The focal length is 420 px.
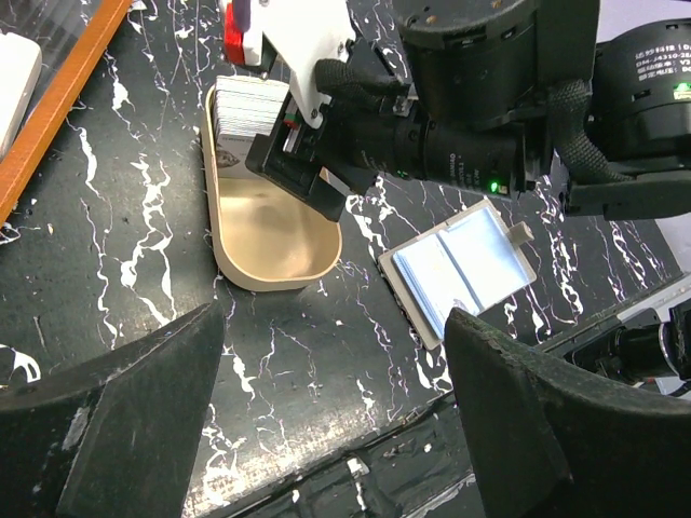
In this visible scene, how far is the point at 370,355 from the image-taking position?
385mm

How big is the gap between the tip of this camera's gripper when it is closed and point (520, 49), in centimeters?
12.2

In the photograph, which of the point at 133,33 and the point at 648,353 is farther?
the point at 648,353

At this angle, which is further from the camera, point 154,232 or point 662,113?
point 154,232

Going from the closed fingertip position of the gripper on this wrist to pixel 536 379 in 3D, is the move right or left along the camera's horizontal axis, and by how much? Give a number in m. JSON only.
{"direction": "right", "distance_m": 0.041}

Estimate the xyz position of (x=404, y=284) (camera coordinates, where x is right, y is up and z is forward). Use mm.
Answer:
(65, -22, 415)

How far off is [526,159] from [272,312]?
0.23 m

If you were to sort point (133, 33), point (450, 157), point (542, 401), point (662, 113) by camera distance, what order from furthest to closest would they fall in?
point (133, 33), point (450, 157), point (662, 113), point (542, 401)

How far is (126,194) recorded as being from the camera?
33.9 cm

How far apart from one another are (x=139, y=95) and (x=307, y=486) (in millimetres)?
358

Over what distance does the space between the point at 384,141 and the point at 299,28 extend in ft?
0.24

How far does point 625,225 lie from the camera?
0.62 metres

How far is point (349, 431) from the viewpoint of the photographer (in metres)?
0.35

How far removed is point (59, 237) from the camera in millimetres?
309

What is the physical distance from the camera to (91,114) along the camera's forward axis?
34.7cm

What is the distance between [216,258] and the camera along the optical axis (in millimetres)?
340

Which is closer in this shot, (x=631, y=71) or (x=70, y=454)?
(x=70, y=454)

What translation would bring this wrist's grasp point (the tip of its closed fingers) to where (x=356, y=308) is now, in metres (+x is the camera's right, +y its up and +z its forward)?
(0.020, -0.024, 0.245)

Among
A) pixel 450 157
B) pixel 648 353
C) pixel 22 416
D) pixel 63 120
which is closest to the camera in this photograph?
pixel 22 416

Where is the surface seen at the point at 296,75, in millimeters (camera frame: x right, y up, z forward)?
(-20, 91, 204)

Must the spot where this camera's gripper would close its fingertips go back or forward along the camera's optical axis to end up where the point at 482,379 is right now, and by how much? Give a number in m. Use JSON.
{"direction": "back", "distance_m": 0.039}

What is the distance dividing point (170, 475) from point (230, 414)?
229 mm

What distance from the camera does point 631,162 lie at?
0.18 metres

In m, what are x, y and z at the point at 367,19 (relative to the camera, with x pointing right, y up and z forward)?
(0.038, 0.305, 0.529)

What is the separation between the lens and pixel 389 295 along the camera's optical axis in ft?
1.35

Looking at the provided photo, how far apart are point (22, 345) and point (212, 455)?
14.9 cm

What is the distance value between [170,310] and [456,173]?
234mm
